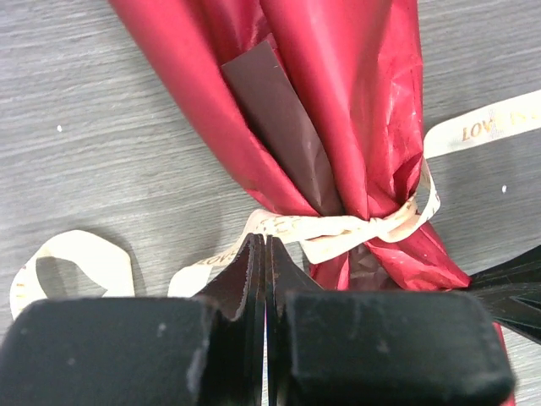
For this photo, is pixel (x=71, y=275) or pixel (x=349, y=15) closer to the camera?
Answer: pixel (x=349, y=15)
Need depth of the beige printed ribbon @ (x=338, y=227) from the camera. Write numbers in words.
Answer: seventeen centimetres
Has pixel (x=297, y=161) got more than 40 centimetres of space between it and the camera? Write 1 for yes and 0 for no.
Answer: 0
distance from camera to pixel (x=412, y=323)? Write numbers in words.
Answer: three centimetres
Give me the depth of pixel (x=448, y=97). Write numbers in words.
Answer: twenty-three centimetres
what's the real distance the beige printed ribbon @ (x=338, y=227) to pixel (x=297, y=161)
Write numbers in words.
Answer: four centimetres
